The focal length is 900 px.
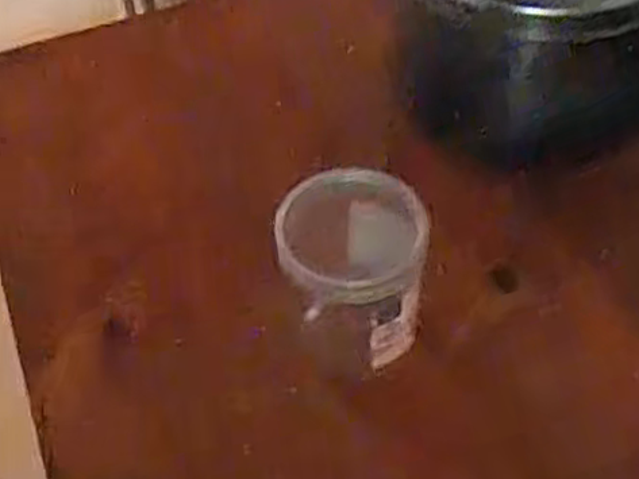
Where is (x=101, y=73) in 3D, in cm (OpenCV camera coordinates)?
(-19.6, -14.9, 80.6)

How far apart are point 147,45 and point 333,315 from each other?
396 millimetres

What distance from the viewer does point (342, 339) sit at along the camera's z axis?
530mm

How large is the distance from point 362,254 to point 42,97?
42.9 cm

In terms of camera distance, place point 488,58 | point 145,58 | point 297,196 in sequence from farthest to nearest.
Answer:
point 145,58
point 488,58
point 297,196

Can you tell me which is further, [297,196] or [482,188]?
[482,188]

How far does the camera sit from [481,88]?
61.0 cm

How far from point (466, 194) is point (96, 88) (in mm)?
380

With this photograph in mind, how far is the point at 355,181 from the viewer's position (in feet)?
1.68

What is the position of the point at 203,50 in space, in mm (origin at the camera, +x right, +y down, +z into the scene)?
(-103, -167, 787)

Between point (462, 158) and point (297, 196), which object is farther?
point (462, 158)

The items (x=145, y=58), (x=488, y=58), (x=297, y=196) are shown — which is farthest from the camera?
(x=145, y=58)

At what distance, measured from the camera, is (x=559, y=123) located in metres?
0.62

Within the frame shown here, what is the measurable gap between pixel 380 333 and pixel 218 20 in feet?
1.20

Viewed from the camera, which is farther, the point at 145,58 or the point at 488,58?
the point at 145,58

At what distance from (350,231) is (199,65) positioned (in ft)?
1.12

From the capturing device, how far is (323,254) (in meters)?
0.52

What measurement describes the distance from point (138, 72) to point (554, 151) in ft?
1.25

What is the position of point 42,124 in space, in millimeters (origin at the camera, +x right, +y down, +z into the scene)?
(-251, -104, 818)

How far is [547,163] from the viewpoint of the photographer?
630 millimetres

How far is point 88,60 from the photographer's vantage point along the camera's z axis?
0.81 metres

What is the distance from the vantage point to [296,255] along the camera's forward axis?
0.52 metres

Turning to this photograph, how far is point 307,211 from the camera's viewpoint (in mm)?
512
